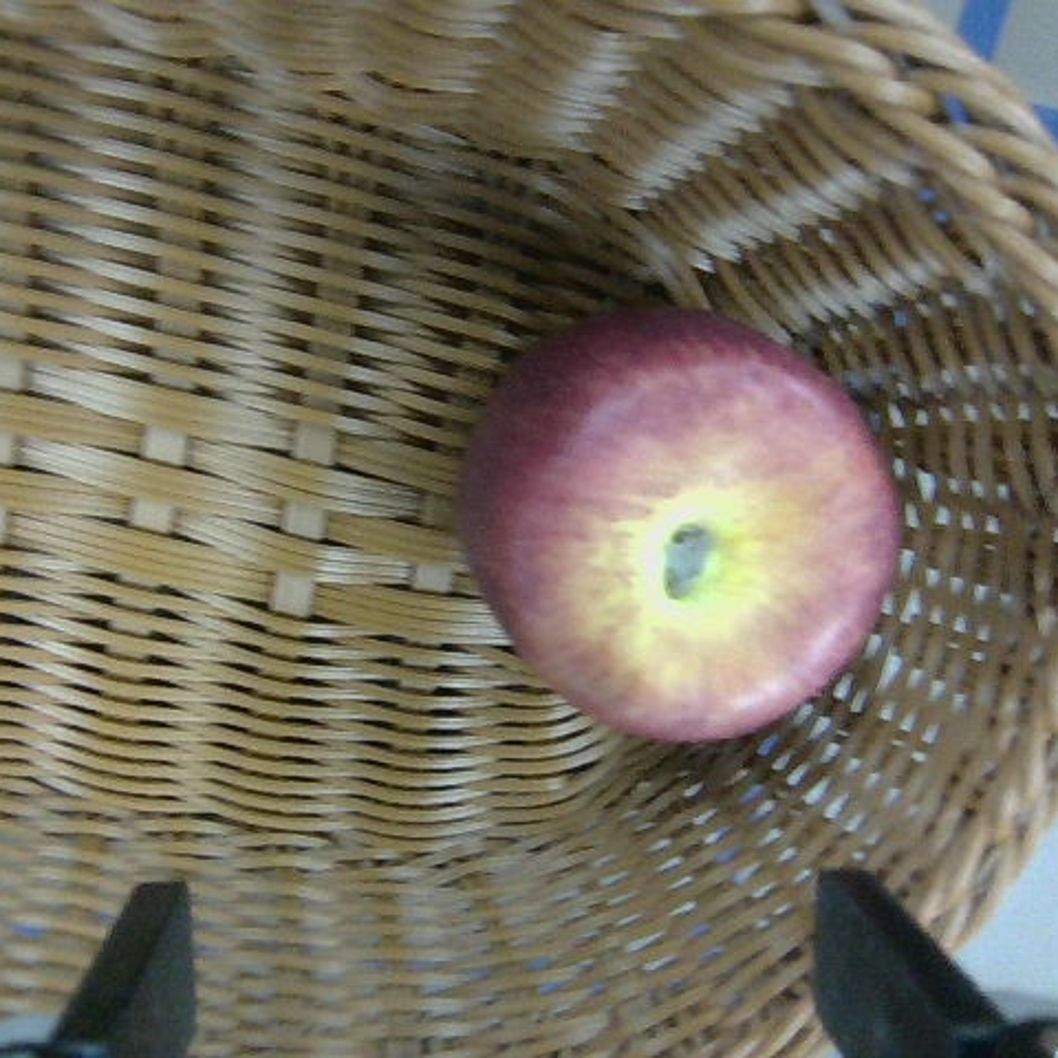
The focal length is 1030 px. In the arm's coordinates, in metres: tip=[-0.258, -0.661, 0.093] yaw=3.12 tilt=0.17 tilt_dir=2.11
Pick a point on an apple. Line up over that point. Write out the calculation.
Apple: pixel (684, 508)
Spot straight below the gripper: (436, 677)
Error right in the picture ≈ 0.035 m
Error up in the picture ≈ 0.056 m
Picture right, in the arm's axes = (cos(yaw), sin(yaw)) = (cos(3.12), sin(3.12)) = (-1.000, 0.022)
Picture up, in the arm's axes = (-sin(yaw), cos(yaw)) = (-0.022, -1.000)
Move = error right × picture right + error up × picture up = 0.035 × (-1.000, 0.022) + 0.056 × (-0.022, -1.000) = (-0.036, -0.055) m
New position = tip + move = (-0.258, -0.661) + (-0.036, -0.055) = (-0.294, -0.716) m
Distance to move = √((-0.036)² + (-0.055)²) = 0.066 m
Lined up before the move (within 0.02 m)? 0.066 ≥ 0.02, so no
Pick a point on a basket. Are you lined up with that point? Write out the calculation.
Basket: pixel (120, 309)
Spot straight below the gripper: (436, 677)
Error right in the picture ≈ -0.064 m
Error up in the picture ≈ 0.089 m
Picture right, in the arm's axes = (cos(yaw), sin(yaw)) = (cos(3.12), sin(3.12)) = (-1.000, 0.022)
Picture up, in the arm's axes = (-sin(yaw), cos(yaw)) = (-0.022, -1.000)
Move = error right × picture right + error up × picture up = -0.064 × (-1.000, 0.022) + 0.089 × (-0.022, -1.000) = (0.062, -0.090) m
New position = tip + move = (-0.258, -0.661) + (0.062, -0.090) = (-0.196, -0.751) m
Distance to move = √(0.062² + (-0.090)²) = 0.109 m
Lined up (within 0.02 m)? 0.109 ≥ 0.02, so no
